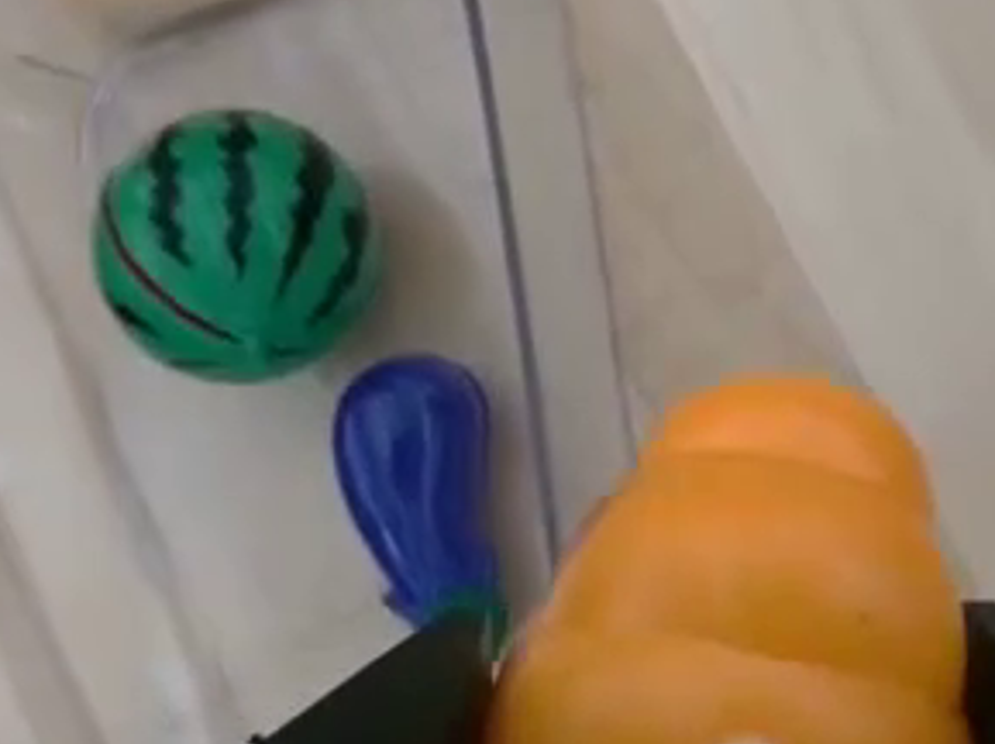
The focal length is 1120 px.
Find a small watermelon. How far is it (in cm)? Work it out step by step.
Position in the image: (239, 235)
Edges: (148, 141), (323, 350)
Span in the image = √((323 - 148)² + (350 - 141)²) = 273 px
Actual span ≈ 5.6 cm
Distance = focal length × actual span / span in the image = 1120 × 5.6 / 273 = 23.0 cm
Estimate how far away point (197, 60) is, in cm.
29.5
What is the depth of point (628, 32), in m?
0.26
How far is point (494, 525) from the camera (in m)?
0.28
